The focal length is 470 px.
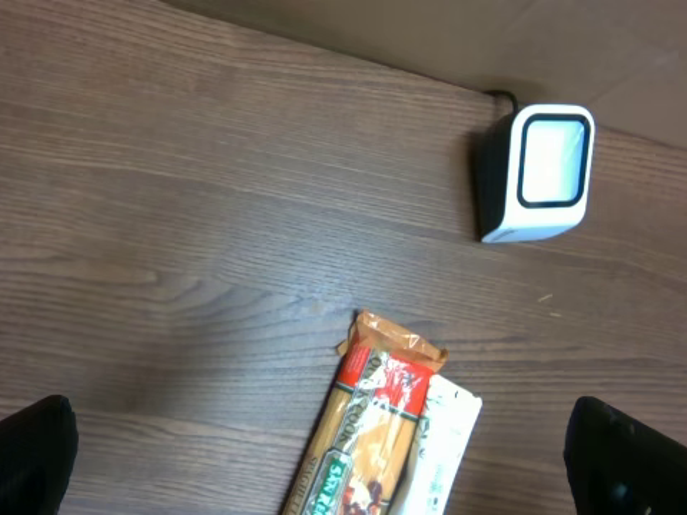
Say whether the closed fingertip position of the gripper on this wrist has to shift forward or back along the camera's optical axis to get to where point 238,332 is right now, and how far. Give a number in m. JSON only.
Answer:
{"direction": "forward", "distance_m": 0.325}

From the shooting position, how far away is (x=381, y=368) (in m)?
0.421

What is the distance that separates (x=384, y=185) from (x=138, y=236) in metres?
0.243

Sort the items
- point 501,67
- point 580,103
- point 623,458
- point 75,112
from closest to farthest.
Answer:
point 623,458, point 75,112, point 501,67, point 580,103

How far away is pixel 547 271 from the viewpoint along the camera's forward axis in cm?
51.4

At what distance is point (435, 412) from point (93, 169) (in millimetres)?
382

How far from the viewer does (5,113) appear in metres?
0.390

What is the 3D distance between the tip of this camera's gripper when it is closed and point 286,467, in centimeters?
35.9

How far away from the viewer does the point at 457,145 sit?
50.6cm

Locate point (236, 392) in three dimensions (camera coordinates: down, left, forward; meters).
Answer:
(0.122, 0.096, 0.412)

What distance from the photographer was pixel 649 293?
1.792 feet

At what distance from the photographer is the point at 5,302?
0.371 metres

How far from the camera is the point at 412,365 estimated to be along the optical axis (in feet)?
1.406

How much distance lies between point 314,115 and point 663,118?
38.6cm

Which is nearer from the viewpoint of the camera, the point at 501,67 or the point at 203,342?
the point at 203,342

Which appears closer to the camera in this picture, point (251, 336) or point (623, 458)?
point (623, 458)

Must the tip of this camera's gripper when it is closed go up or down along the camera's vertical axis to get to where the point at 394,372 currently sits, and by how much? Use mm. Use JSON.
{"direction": "down", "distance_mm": 70}

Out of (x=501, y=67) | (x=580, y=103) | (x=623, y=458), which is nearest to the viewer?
(x=623, y=458)

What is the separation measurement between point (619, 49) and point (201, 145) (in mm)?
393

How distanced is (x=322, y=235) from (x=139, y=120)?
0.202m

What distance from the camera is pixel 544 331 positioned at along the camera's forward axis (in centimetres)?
50.4

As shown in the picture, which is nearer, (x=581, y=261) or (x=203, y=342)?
(x=203, y=342)

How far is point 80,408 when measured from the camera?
37.7 centimetres

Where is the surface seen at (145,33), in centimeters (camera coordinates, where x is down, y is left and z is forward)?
(-21.5, 19.0, 43.3)

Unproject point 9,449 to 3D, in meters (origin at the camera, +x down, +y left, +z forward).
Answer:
(0.032, 0.056, 0.073)

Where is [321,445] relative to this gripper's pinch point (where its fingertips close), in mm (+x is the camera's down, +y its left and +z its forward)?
(131, 13, 311)

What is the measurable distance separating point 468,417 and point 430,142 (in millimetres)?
279
